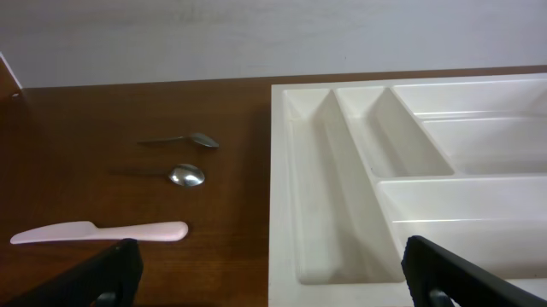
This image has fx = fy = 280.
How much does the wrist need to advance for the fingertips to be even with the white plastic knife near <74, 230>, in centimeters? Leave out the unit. 14
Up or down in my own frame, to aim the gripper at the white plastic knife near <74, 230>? down
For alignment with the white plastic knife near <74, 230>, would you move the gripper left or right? left
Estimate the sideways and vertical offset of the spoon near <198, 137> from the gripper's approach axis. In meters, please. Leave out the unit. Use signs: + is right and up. [-0.11, -0.08]
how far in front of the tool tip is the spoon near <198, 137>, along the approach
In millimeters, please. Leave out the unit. 294
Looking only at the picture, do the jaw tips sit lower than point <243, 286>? no
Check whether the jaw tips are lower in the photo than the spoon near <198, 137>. yes
